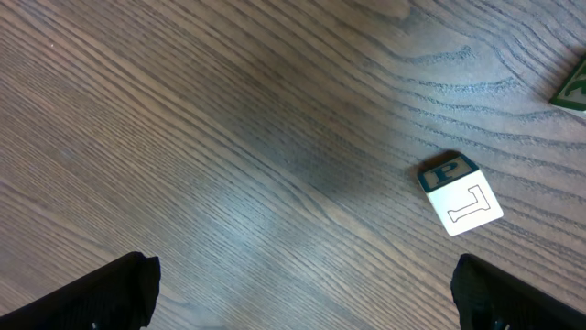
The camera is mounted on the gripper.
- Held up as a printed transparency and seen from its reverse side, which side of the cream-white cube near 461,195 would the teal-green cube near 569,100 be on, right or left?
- Left.
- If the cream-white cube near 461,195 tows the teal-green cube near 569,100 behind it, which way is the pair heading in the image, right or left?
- Left.
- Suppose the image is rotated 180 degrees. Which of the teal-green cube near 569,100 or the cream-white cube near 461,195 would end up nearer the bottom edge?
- The teal-green cube.
